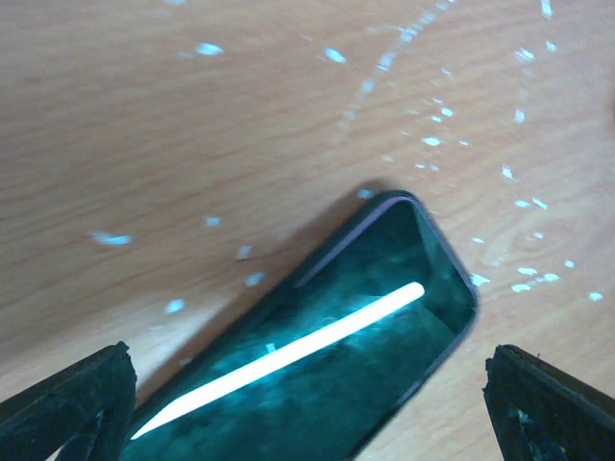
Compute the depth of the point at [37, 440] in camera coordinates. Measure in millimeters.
62 mm
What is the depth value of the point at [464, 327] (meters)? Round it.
0.17 m
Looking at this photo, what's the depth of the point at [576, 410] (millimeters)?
63 mm
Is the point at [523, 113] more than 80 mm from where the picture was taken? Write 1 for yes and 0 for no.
1
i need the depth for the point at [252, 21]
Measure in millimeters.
135 mm
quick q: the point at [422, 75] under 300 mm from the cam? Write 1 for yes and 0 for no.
1
